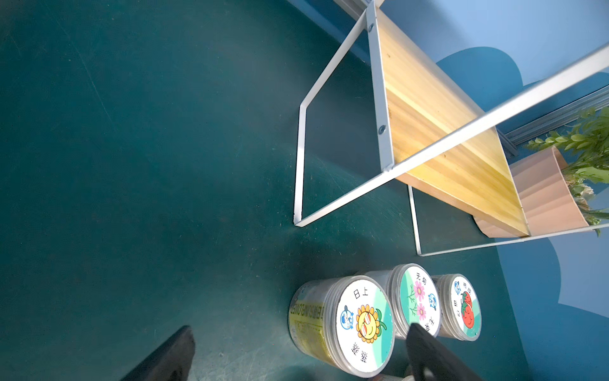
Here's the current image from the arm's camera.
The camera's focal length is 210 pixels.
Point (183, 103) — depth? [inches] ~10 in
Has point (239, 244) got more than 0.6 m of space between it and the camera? no
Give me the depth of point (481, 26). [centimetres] ~45 cm
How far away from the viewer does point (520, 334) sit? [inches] ~22 in
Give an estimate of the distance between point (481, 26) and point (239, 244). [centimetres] ~63 cm
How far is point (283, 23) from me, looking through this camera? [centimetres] ~38 cm
